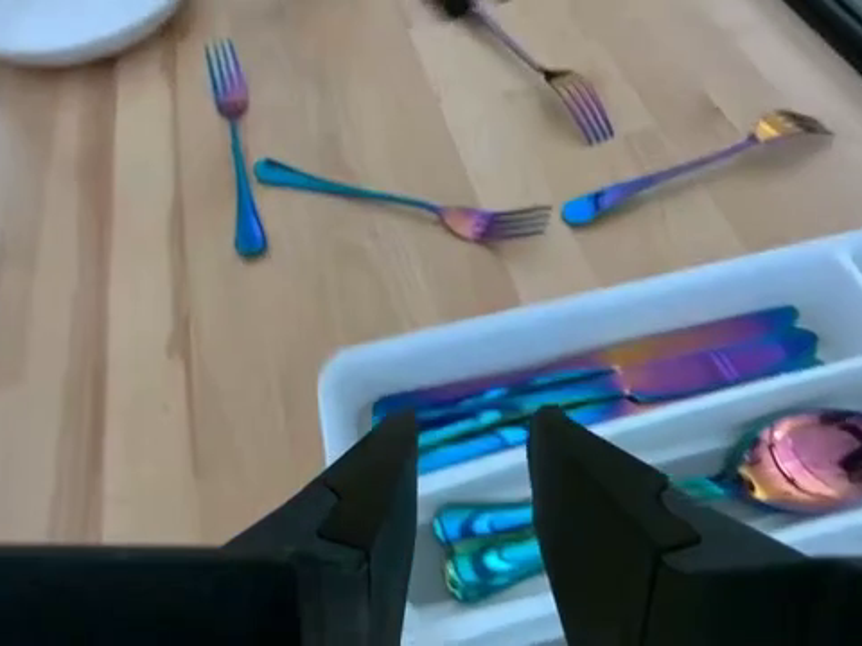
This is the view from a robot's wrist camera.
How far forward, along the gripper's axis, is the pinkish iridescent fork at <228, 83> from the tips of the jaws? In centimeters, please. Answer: about 38.9 cm
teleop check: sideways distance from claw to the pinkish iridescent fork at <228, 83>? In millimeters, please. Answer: left by 158 mm
